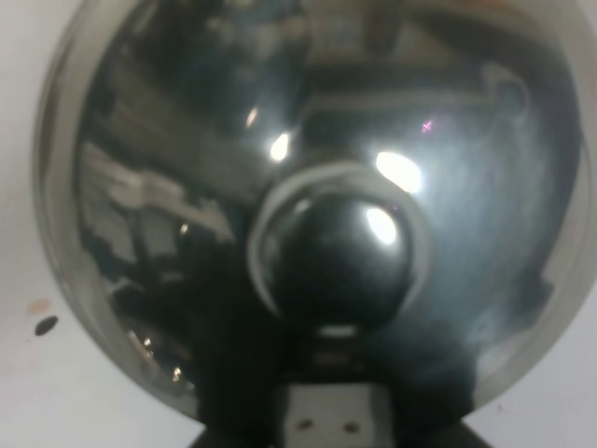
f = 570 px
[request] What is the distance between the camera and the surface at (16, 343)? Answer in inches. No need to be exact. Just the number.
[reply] 10
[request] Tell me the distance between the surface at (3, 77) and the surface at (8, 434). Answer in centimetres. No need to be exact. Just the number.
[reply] 19
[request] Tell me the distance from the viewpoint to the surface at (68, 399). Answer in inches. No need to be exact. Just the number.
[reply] 11
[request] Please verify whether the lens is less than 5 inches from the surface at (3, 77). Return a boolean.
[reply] False
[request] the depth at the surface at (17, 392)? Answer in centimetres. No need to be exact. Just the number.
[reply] 27
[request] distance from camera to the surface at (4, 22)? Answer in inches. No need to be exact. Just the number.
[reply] 7
